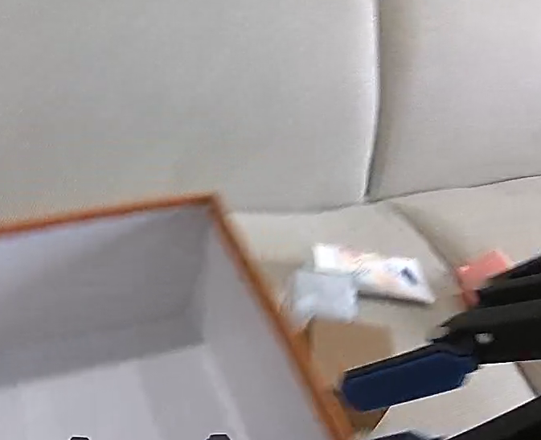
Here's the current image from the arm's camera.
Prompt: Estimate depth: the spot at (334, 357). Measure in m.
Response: 0.382 meters

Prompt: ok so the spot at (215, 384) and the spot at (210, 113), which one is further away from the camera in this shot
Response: The spot at (210, 113)

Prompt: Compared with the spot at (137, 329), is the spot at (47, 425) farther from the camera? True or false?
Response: False

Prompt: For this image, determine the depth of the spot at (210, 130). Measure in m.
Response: 0.562 meters

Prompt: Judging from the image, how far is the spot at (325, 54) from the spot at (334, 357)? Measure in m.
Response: 0.328 meters

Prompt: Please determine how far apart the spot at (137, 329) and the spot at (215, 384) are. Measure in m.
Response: 0.071 meters

